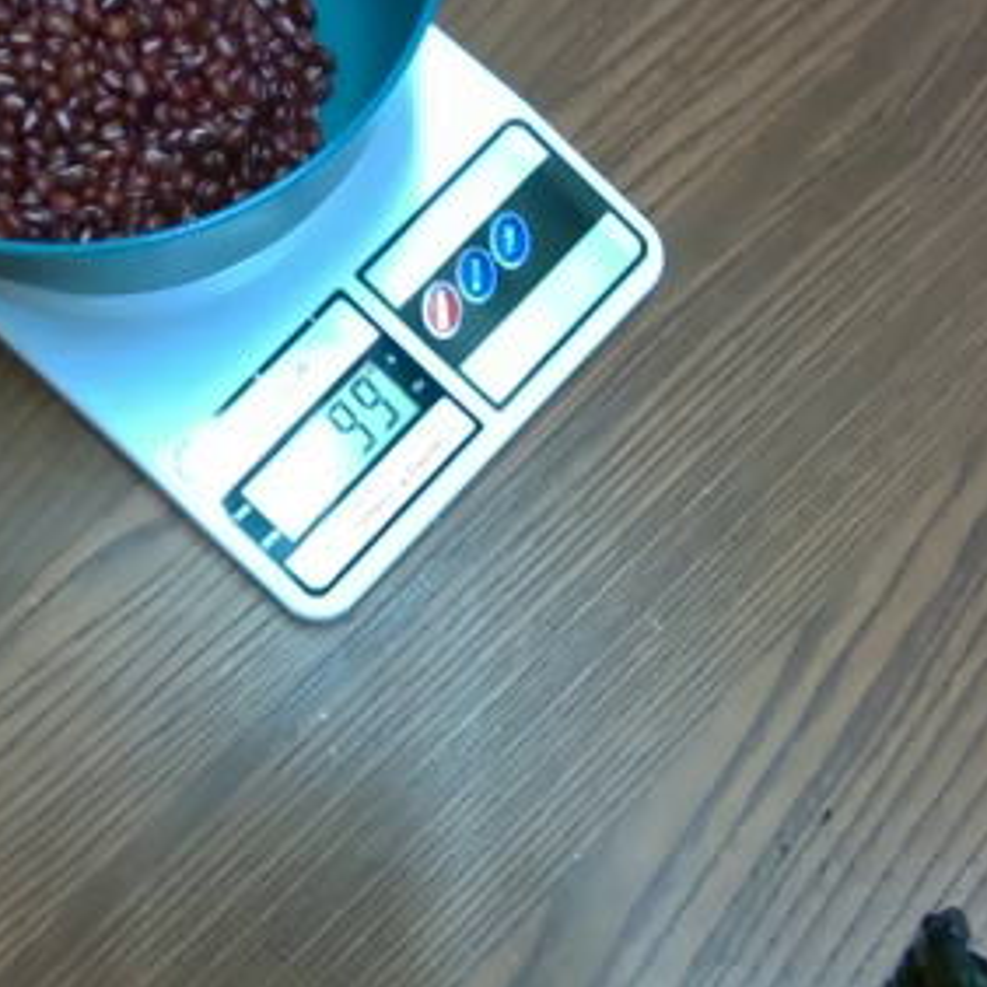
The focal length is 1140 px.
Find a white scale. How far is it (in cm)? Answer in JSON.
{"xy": [316, 383], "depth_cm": 31.3}
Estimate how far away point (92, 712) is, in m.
0.317
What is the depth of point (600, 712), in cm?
32.1
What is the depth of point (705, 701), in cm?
32.2
